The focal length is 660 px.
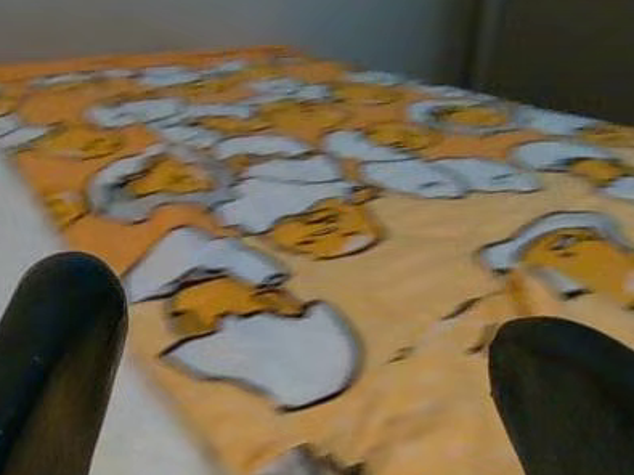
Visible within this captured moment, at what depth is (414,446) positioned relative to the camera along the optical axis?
1.161 feet

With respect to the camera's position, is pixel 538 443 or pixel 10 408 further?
pixel 538 443

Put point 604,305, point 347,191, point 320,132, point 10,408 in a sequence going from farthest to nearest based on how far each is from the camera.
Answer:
point 320,132 > point 347,191 > point 604,305 > point 10,408

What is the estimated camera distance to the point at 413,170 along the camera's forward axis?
2.693 ft

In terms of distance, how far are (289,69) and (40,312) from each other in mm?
1254

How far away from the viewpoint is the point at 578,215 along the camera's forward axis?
0.714 meters

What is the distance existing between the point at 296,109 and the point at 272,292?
1.834ft

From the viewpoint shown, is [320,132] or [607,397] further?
[320,132]

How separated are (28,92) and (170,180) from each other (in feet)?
1.554

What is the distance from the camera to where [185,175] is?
0.757m

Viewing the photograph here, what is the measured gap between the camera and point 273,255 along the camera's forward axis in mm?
592

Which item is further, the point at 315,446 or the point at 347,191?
the point at 347,191

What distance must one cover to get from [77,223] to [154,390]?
0.279 meters

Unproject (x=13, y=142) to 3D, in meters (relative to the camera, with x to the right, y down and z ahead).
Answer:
(-0.404, -0.128, 0.841)

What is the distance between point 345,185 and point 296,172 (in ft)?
0.222

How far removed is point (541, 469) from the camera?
0.092 meters

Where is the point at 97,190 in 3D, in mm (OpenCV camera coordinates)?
(-244, -52, 706)

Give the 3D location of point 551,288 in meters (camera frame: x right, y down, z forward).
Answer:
(0.151, 0.034, 0.439)

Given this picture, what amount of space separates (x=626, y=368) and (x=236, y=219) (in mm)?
588

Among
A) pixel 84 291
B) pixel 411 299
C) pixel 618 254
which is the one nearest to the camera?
pixel 84 291

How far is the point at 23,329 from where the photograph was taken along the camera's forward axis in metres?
0.077

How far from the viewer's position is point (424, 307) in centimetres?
52.3

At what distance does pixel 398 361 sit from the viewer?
417mm
